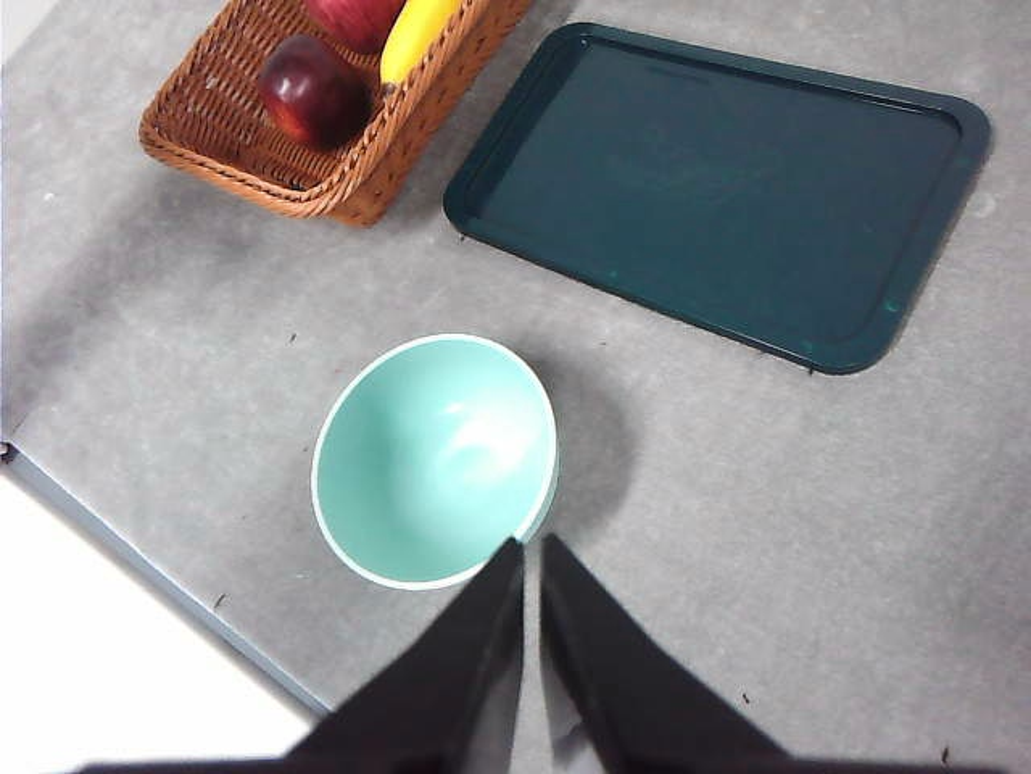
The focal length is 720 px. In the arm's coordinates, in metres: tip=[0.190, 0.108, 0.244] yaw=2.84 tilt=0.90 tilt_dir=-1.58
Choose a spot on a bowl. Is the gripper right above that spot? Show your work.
Bowl: at (435, 461)
Going straight down, the gripper lands at: (701, 683)
Error right in the picture ≈ -0.128 m
Error up in the picture ≈ 0.111 m
Picture right, in the arm's axes = (cos(yaw), sin(yaw)) = (cos(2.84), sin(2.84)) = (-0.955, 0.297)
Picture up, in the arm's axes = (-sin(yaw), cos(yaw)) = (-0.297, -0.955)
Move = error right × picture right + error up × picture up = -0.128 × (-0.955, 0.297) + 0.111 × (-0.297, -0.955) = (0.089, -0.144) m
Goal = tip + move = (0.190, 0.108) + (0.089, -0.144) = (0.279, -0.036) m
Distance to move = √(0.089² + (-0.144)²) = 0.169 m
Lined up (within 0.02 m)? 0.169 ≥ 0.02, so no
